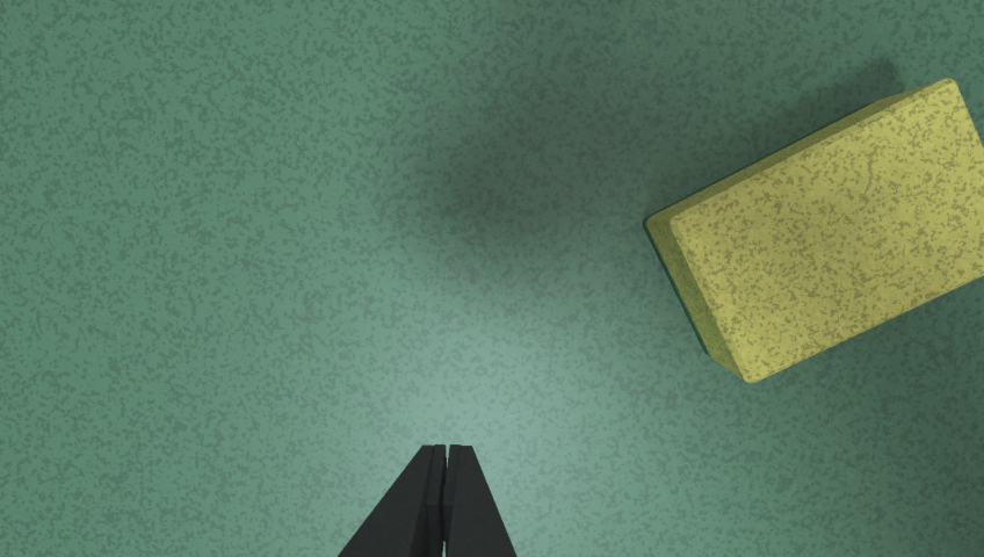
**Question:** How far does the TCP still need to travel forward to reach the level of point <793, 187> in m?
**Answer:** 0.083 metres

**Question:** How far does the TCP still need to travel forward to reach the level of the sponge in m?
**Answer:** 0.078 metres

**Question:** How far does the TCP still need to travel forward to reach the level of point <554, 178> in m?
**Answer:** 0.124 metres

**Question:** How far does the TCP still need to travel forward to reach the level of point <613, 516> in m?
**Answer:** 0.075 metres

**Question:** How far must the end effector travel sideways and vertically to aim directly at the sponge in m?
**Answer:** right: 0.121 metres; up: 0.027 metres

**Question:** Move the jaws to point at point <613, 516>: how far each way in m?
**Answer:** right: 0.062 metres; down: 0.106 metres

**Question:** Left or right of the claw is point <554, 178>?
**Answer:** right

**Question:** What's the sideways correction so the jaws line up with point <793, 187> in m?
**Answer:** right: 0.108 metres

